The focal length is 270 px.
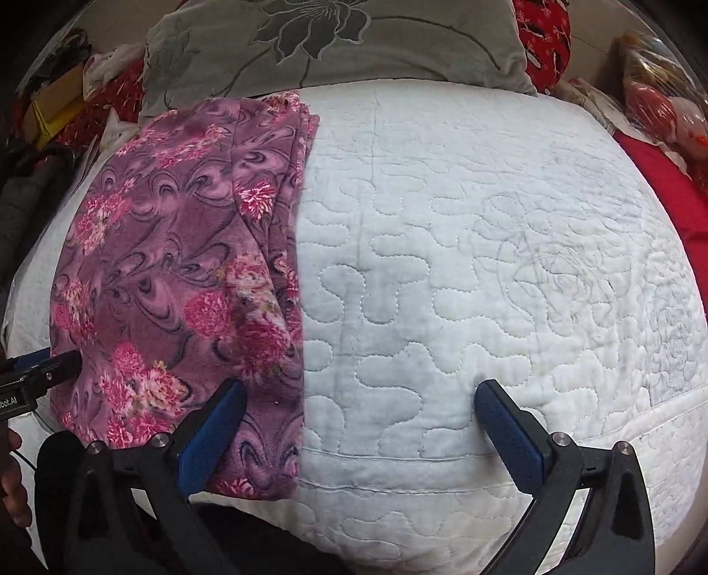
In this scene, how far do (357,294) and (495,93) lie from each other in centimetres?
34.6

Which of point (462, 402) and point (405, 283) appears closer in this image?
point (462, 402)

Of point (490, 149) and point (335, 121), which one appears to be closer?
point (490, 149)

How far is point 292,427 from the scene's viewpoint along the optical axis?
104 millimetres

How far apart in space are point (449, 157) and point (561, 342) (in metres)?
0.147

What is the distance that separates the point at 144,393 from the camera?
0.094 meters

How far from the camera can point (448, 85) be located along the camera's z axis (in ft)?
0.823

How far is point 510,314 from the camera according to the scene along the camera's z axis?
0.117 meters

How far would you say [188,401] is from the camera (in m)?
0.101

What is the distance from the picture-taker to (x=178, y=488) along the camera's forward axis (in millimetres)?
47

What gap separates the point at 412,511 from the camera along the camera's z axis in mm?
86

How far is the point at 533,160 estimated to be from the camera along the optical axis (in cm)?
16.8

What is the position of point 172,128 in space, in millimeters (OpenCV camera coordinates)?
(-172, -162, 170)

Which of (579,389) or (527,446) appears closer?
(527,446)

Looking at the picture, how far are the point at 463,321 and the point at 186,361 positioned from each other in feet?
0.429

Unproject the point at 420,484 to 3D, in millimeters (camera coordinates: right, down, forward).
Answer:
(27, 76, 91)

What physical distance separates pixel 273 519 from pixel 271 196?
17.4 cm

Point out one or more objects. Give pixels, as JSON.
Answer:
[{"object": "wrapped toy", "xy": [664, 101]}, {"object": "folded floral garment", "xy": [176, 284]}]
